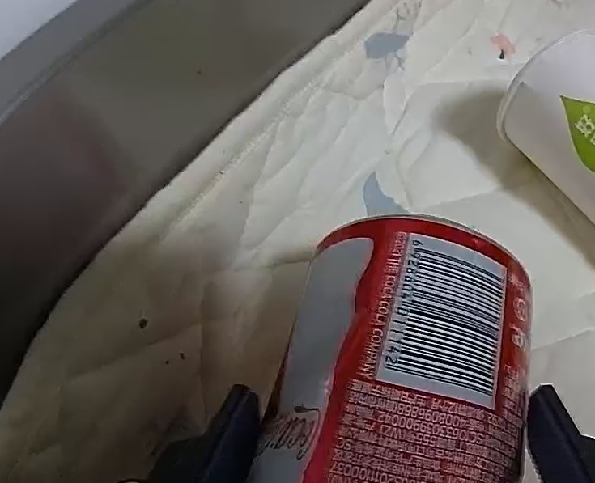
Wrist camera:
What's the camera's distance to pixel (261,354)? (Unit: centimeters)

16.8 cm.

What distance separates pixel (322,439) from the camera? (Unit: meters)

Depth: 0.088 m.

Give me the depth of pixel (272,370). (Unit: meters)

Its depth is about 0.165 m.

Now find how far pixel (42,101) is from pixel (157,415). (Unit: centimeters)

They're about 9.3 cm apart.

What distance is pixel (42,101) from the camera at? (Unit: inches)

Maybe 3.9 in.

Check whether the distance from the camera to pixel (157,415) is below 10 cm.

no

